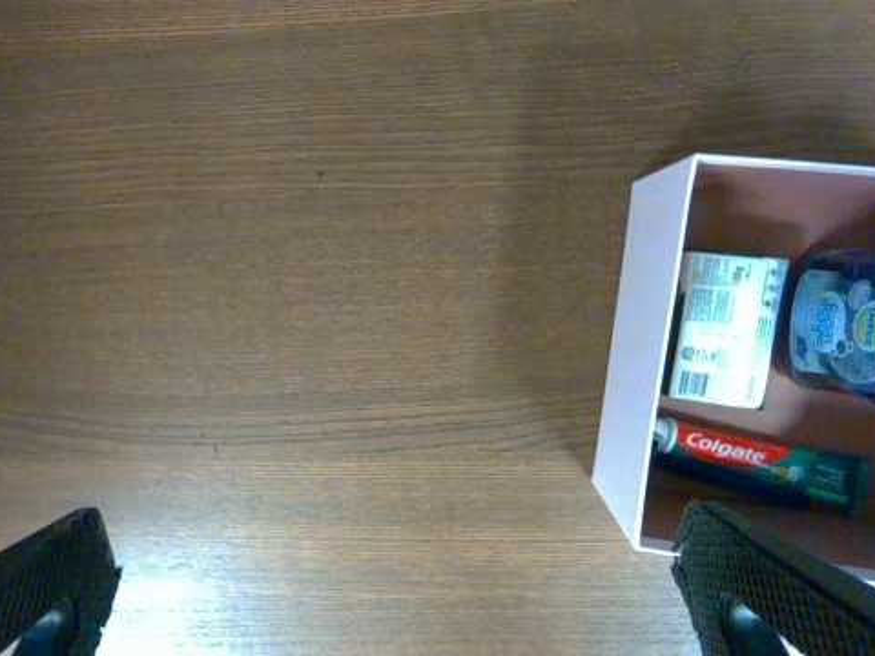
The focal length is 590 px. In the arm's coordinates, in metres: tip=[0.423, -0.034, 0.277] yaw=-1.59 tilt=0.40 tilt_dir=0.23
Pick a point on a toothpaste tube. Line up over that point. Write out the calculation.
Toothpaste tube: pixel (804, 476)
Where the gripper would land: (447, 351)
Error right in the picture ≈ 0.214 m
Error up in the picture ≈ -0.068 m
Picture right, in the arm's axes = (cos(yaw), sin(yaw)) = (cos(-1.59), sin(-1.59)) = (-0.019, -1.000)
Picture up, in the arm's axes = (-sin(yaw), cos(yaw)) = (1.000, -0.019)
Move = error right · picture right + error up · picture up = 0.214 · (-0.019, -1.000) + (-0.068) · (1.000, -0.019) = (-0.072, -0.213) m
Goal = tip + move = (0.423, -0.034) + (-0.072, -0.213) = (0.351, -0.247) m
Distance to move = √((-0.072)² + (-0.213)²) = 0.225 m
Lined up already (within 0.02 m)? 0.225 ≥ 0.02, so no
